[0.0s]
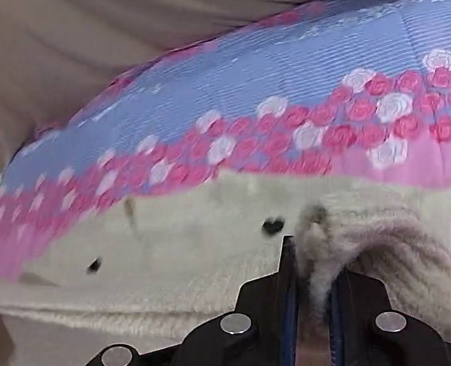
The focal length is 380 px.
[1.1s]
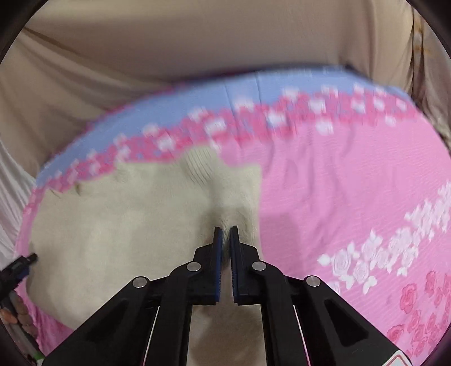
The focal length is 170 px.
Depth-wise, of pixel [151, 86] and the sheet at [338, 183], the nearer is the sheet at [338, 183].
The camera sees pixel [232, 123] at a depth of 271 millimetres.
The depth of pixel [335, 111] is 244 millimetres.
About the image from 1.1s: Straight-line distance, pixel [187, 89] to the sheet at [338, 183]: 414 millimetres.
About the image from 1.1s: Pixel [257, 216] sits 178 millimetres from the camera.
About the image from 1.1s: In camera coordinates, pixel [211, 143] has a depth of 256 millimetres.
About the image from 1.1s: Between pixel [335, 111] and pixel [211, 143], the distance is 230 millimetres.
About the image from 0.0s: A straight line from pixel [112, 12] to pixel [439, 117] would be 557 millimetres long.
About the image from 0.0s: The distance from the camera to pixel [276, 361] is 75 millimetres.
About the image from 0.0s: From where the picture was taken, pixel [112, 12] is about 613 millimetres away.
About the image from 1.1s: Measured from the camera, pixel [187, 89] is 399 millimetres away.
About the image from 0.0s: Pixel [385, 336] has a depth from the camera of 73 millimetres.
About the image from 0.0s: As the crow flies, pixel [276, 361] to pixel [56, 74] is 816 millimetres.
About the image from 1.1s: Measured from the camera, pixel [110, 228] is 209 millimetres away.
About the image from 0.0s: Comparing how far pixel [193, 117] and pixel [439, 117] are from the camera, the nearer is pixel [439, 117].
